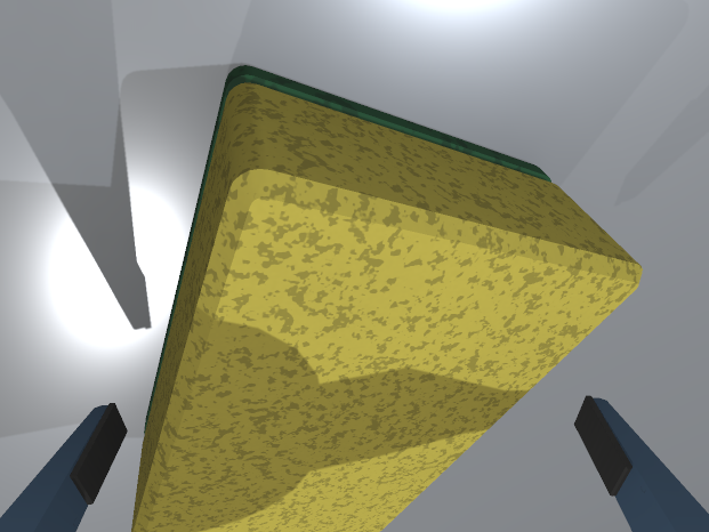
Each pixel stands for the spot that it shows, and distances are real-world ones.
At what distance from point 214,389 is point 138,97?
44mm

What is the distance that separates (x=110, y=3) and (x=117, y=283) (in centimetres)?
5.0

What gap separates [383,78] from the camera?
0.072 m

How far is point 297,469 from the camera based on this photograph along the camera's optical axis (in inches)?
3.30

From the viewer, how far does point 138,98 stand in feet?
0.216

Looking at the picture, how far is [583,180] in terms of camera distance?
3.79 inches

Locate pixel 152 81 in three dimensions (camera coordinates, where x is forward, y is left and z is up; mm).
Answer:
(65, 29, 27)

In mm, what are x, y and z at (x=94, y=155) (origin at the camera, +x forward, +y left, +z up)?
(70, 41, 17)

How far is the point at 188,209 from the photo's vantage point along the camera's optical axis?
0.080 meters

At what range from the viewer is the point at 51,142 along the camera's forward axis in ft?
0.220

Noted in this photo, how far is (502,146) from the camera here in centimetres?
8.6

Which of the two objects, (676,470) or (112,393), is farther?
(676,470)

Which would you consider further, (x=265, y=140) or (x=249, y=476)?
(x=249, y=476)

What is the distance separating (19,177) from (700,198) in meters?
0.142

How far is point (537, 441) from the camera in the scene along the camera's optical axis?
7.48 inches

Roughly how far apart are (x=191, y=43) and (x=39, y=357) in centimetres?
7.5

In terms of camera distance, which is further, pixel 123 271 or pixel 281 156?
pixel 123 271
